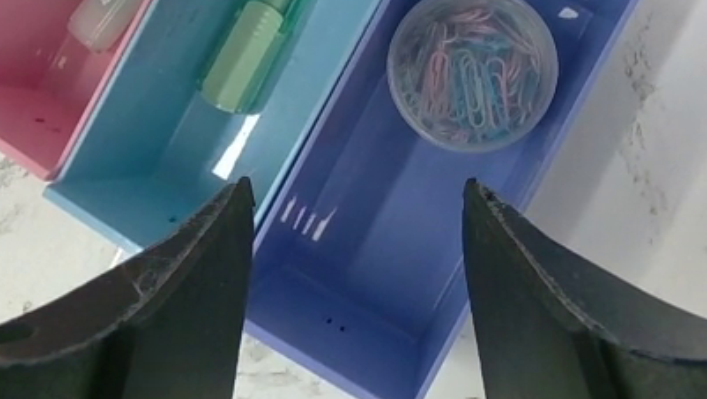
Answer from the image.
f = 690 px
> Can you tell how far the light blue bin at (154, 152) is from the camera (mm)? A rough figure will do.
300 mm
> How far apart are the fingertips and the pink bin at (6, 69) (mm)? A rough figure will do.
218 mm
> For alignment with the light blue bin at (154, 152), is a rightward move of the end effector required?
no
